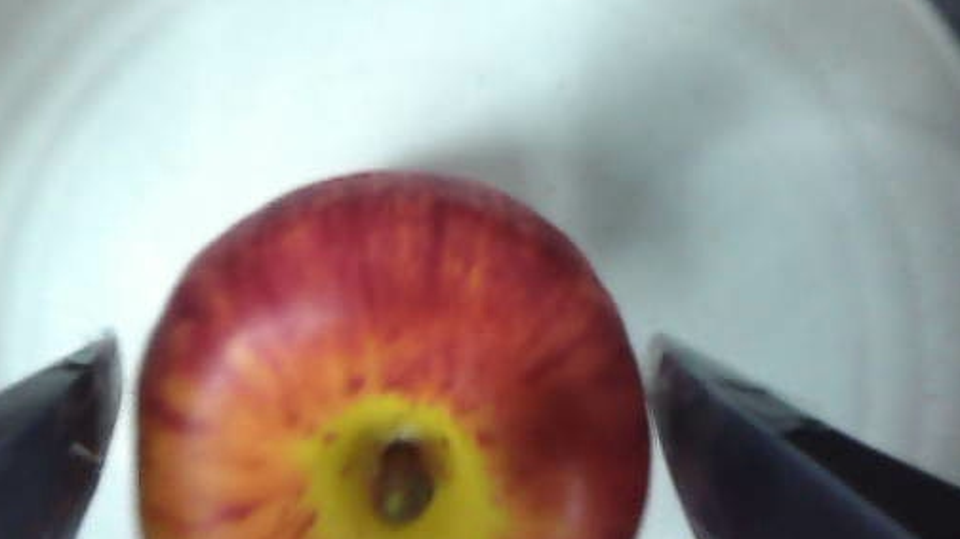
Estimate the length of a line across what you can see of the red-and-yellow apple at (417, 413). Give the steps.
True span ≈ 6.0 cm
Edges: (140, 413), (646, 413)
Apparent span = 646 - 140 = 506 px
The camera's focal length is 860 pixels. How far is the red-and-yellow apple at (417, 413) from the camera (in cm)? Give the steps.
Distance from the camera = focal length × true span / apparent span = 860 × 6.0 / 506 = 10.2 cm
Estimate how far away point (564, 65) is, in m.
0.15
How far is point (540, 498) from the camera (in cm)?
9.7
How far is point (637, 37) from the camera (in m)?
0.15
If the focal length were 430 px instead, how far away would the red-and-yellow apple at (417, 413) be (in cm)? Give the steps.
Distance from the camera = focal length × true span / apparent span = 430 × 6.0 / 506 = 5.1 cm
